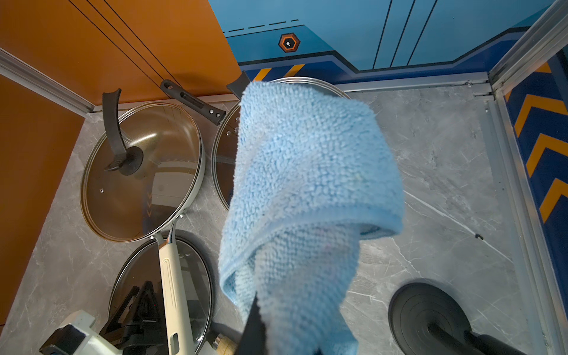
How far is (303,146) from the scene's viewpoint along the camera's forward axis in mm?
81

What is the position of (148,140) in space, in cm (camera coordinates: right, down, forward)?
(-33.8, -8.1, 51.9)

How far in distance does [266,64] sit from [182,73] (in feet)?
0.78

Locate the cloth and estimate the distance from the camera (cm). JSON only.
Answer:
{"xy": [307, 184], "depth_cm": 7.3}

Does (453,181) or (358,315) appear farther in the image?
(453,181)

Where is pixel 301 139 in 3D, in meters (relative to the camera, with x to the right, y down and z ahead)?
(0.009, -0.013, 0.082)

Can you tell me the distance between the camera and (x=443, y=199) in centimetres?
38.1

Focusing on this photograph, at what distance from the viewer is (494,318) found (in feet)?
1.04

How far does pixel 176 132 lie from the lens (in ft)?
1.65

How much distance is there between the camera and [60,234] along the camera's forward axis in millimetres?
560

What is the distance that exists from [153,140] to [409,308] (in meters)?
0.64

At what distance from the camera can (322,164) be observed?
0.07 metres

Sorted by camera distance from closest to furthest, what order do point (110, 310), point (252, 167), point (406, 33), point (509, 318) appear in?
point (252, 167) < point (509, 318) < point (406, 33) < point (110, 310)

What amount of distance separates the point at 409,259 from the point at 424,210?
3.60 inches

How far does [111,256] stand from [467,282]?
760 millimetres

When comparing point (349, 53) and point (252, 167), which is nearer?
point (252, 167)

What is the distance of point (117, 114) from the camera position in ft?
1.29

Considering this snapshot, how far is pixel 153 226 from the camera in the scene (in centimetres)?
42.4
